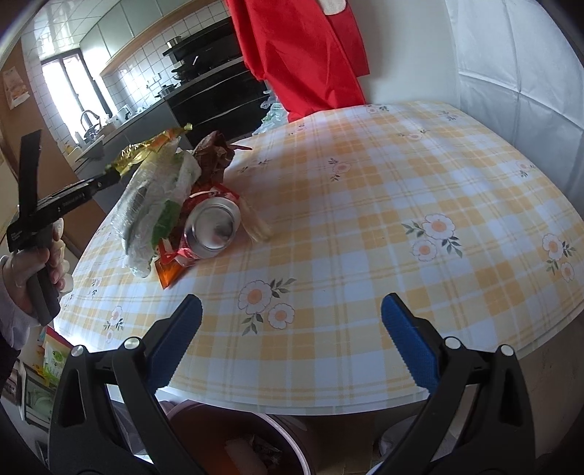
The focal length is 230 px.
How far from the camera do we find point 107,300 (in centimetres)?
30.2

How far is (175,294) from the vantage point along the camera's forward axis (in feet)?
0.864

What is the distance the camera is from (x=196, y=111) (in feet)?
5.642

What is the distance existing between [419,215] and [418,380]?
0.208 meters

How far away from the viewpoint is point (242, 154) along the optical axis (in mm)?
501

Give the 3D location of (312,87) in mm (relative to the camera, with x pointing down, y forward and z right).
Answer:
(-366, 478, 49)

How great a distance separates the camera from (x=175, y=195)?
0.722 ft

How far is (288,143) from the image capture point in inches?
18.24

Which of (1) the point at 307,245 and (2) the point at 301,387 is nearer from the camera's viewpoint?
(2) the point at 301,387

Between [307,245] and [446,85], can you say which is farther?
[446,85]

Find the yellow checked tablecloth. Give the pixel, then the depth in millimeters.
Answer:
(383, 219), 242 millimeters

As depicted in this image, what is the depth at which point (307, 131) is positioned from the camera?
0.481 meters

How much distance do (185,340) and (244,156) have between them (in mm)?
465

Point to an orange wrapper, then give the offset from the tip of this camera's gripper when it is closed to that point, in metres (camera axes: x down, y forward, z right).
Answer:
[170,272], offset (0.018, 0.150, -0.173)

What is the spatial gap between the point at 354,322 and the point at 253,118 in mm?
2035

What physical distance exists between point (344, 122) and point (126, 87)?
118.56 inches

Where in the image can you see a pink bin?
[277,424]

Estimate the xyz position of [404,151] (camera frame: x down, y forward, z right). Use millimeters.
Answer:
(-135, 319, 184)

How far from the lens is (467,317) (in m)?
0.139

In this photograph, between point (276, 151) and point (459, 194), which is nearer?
point (459, 194)
